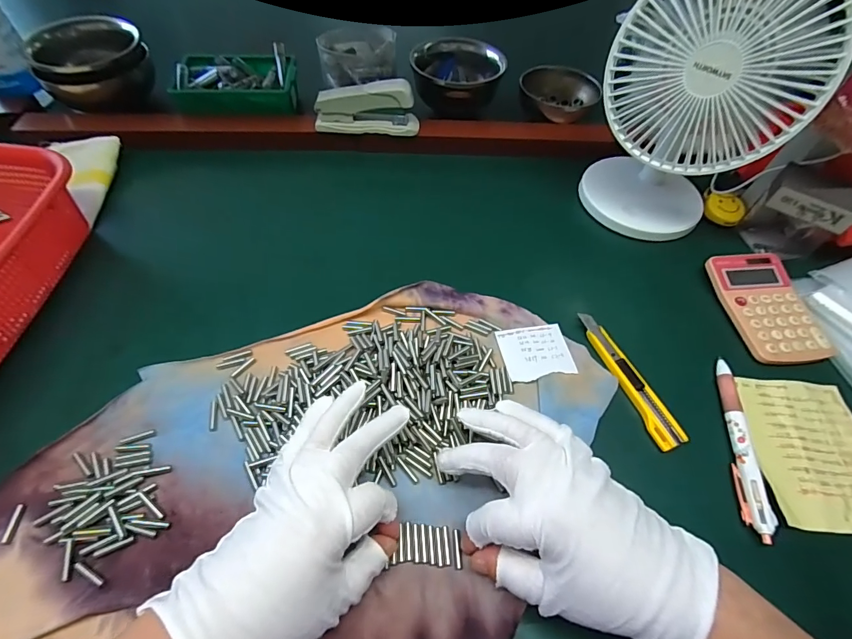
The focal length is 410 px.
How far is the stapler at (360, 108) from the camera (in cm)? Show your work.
Opposite edges: (314, 104), (414, 104)
Physical size across the line of sight ≈ 11.9 cm
Size in the image = 414 - 314 = 100 px
Depth = focal length × physical size / size in the image = 410 × 11.9 / 100 = 48.8 cm
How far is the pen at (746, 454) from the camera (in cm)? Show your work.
Opposite edges: (716, 359), (772, 543)
Physical size across the line of sight ≈ 14.9 cm
Size in the image = √((772 - 716)² + (543 - 359)²) = 192 px
Depth = focal length × physical size / size in the image = 410 × 14.9 / 192 = 31.8 cm
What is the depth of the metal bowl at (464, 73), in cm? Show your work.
Opposite edges: (410, 64), (507, 64)
Physical size across the line of sight ≈ 13.7 cm
Size in the image = 507 - 410 = 97 px
Depth = focal length × physical size / size in the image = 410 × 13.7 / 97 = 57.9 cm
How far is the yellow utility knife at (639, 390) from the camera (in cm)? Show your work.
Opposite edges: (577, 314), (677, 446)
Physical size across the line of sight ≈ 14.0 cm
Size in the image = √((677 - 577)² + (446 - 314)²) = 166 px
Depth = focal length × physical size / size in the image = 410 × 14.0 / 166 = 34.6 cm
